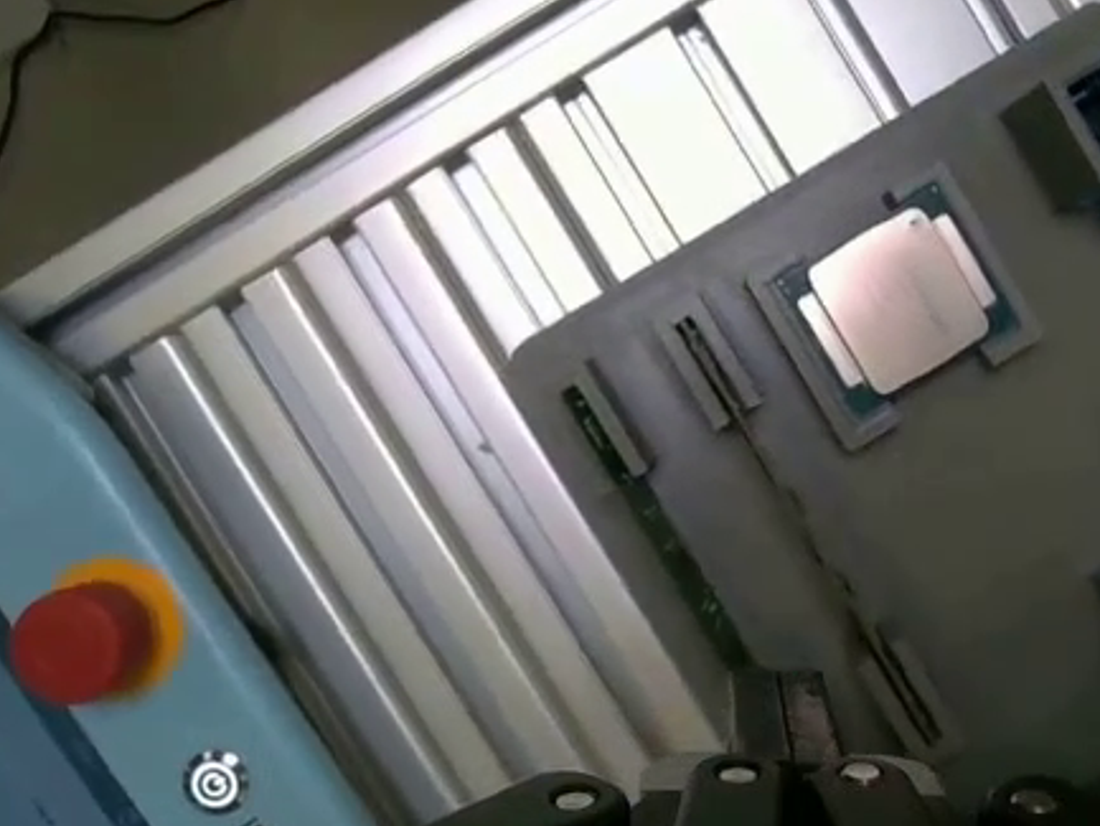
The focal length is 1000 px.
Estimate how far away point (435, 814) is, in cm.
29.9
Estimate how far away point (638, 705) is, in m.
0.30
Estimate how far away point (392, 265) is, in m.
0.30
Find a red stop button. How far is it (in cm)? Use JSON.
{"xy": [82, 646], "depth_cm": 23.9}
